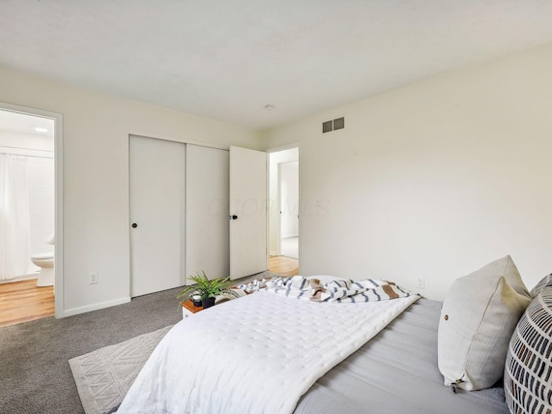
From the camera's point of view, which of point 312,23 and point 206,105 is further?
point 206,105

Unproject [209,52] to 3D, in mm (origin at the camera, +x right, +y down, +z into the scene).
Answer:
(-568, -1305, 2213)

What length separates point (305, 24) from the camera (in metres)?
1.89

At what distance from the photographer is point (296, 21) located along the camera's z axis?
73.1 inches

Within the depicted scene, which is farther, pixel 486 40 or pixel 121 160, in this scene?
pixel 121 160

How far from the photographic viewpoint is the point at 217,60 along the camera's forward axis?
7.67ft

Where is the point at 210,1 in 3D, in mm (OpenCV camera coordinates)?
(-417, -1295, 1648)

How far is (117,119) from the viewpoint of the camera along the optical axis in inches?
121

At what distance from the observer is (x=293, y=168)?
793 cm

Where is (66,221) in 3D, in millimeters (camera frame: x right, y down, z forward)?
(-2219, 157, 2712)

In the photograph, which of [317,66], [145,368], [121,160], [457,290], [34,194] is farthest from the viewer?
[34,194]

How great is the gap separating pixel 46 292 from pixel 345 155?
4.45 metres

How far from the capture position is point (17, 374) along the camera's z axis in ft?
5.81

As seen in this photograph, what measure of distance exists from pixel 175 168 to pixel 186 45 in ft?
6.10

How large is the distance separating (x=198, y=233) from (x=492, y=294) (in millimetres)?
3509

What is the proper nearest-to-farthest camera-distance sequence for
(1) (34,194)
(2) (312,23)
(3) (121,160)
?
1. (2) (312,23)
2. (3) (121,160)
3. (1) (34,194)

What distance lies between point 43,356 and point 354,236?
10.6 feet

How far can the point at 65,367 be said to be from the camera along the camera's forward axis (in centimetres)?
186

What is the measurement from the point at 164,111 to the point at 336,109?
2.29m

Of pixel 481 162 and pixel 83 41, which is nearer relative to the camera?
pixel 83 41

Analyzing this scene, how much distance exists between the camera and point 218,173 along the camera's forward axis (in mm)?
4121

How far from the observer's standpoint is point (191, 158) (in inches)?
149

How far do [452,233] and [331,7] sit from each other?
2.29 meters
